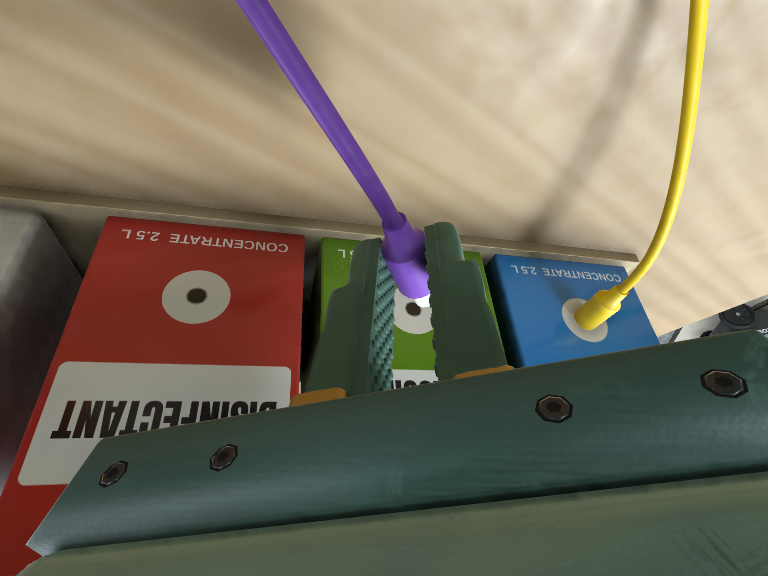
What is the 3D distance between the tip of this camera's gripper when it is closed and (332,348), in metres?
0.061

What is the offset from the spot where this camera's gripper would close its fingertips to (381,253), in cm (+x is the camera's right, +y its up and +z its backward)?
(-1.0, 0.0, 0.9)

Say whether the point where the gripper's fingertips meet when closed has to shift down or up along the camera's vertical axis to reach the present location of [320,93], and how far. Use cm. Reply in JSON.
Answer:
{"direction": "up", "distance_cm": 3.2}

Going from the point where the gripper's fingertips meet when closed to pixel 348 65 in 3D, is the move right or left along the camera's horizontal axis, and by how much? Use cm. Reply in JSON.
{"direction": "left", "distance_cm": 2.5}

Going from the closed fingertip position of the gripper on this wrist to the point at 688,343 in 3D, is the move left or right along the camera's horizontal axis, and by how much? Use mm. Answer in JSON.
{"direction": "right", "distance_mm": 34}

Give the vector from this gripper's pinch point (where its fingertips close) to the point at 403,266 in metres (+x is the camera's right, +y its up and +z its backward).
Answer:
(-0.003, -0.005, 0.013)

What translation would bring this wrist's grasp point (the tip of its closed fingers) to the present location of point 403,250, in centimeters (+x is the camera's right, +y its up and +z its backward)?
(-0.3, 0.0, 1.6)

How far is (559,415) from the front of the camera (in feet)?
0.181

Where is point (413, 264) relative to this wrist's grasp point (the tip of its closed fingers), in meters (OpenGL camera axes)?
(0.001, -0.004, 0.013)

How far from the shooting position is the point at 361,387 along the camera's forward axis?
8.9 cm

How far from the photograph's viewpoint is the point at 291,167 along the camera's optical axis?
0.743 ft

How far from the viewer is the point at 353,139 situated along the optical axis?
0.105 metres

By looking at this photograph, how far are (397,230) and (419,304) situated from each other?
0.049 m

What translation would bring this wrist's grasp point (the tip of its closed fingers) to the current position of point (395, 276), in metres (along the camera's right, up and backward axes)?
(-0.005, -0.008, 0.005)

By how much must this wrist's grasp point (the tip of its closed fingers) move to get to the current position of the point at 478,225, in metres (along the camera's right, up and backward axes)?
(0.054, 0.030, -0.127)

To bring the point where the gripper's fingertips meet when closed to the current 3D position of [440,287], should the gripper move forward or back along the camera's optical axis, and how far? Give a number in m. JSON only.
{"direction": "back", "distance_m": 0.041}

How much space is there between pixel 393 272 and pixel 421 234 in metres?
0.017

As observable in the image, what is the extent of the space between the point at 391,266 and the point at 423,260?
11 millimetres

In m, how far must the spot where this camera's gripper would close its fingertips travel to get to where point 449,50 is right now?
0.096

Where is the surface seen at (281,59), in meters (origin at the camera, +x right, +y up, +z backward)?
(-0.022, 0.049, -0.090)
